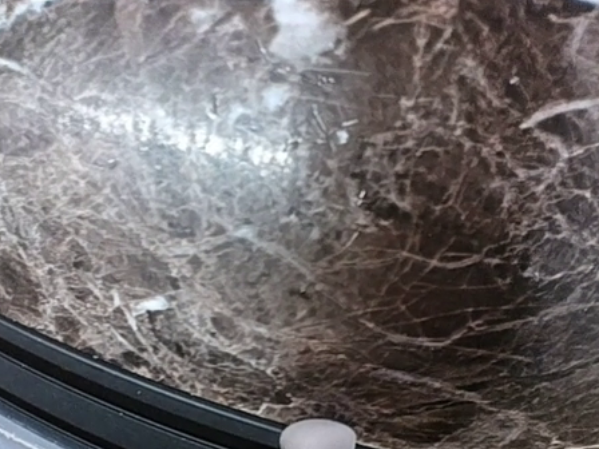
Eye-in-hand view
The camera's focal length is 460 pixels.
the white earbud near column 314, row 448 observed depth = 10.2 cm.
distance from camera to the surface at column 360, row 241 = 8.4 cm.
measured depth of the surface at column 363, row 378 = 9.8 cm.
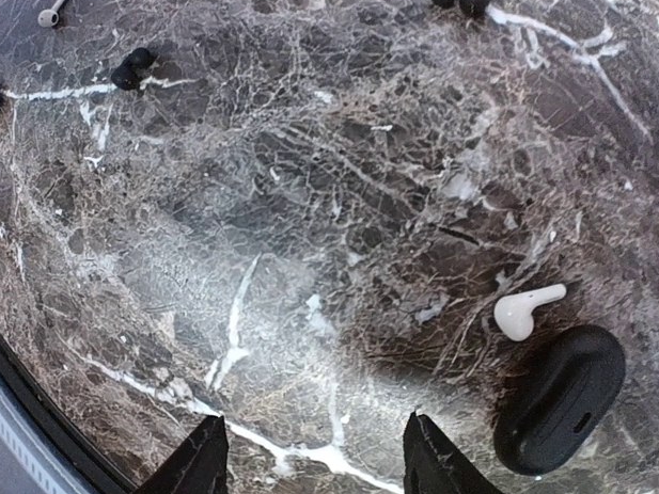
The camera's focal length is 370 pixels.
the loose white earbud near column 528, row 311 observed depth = 12.1 cm.
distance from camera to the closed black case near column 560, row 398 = 11.0 cm.
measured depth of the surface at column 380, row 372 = 14.6 cm.
